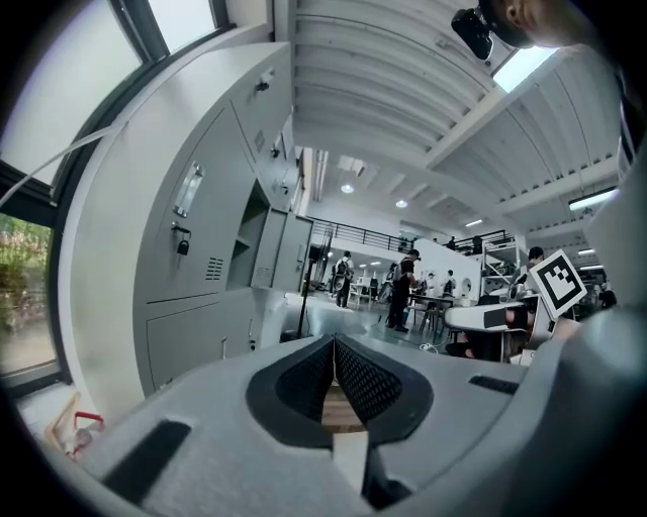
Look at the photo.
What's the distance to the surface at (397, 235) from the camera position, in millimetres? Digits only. 5167
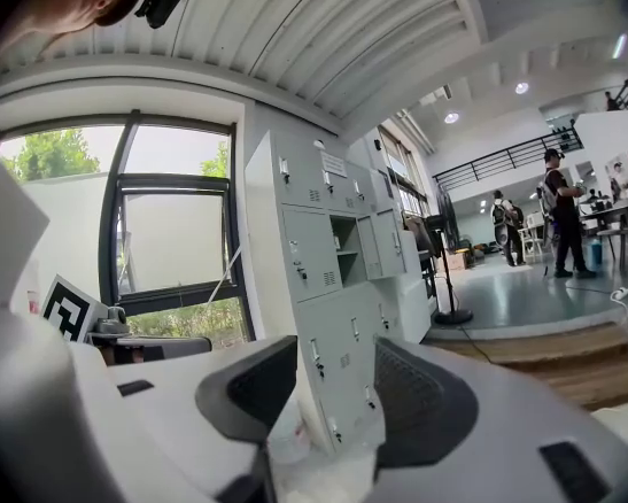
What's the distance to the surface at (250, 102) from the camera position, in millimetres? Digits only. 1273
